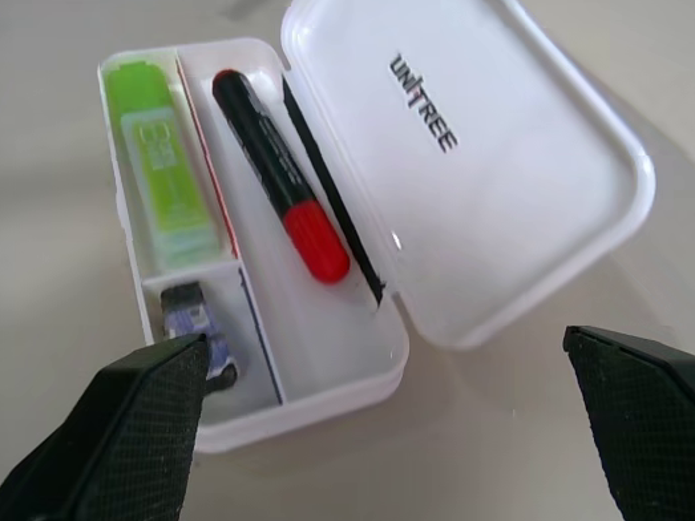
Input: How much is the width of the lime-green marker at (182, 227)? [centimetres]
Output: Somewhere near 2.4 centimetres.
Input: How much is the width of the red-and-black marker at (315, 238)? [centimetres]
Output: Somewhere near 1.7 centimetres.
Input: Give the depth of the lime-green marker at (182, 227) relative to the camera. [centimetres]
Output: Somewhere near 21.3 centimetres.
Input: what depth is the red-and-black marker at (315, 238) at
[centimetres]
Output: That's 22.1 centimetres.
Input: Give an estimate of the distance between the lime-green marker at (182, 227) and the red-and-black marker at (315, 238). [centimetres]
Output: ~5.4 centimetres
